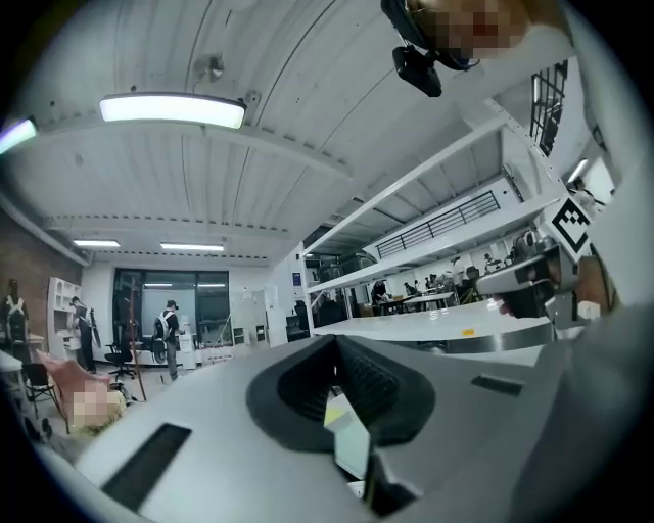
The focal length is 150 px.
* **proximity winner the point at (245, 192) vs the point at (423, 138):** the point at (423, 138)
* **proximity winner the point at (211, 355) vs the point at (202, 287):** the point at (211, 355)
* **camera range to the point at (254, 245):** 12.2 ft
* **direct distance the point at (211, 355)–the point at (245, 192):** 12.6 ft
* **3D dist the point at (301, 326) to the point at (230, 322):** 6.5 ft
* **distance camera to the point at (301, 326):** 13.8 ft
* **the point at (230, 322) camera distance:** 11.8 ft
